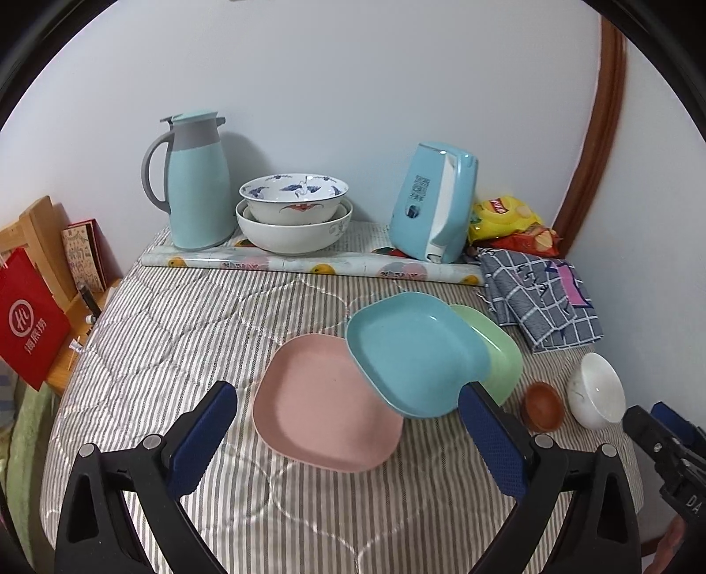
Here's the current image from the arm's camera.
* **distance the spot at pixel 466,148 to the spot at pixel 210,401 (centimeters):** 59
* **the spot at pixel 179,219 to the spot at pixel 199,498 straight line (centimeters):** 41
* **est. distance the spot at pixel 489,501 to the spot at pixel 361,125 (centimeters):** 60
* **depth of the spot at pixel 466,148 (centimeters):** 45
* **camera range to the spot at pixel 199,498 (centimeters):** 18
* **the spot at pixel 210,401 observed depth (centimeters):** 9
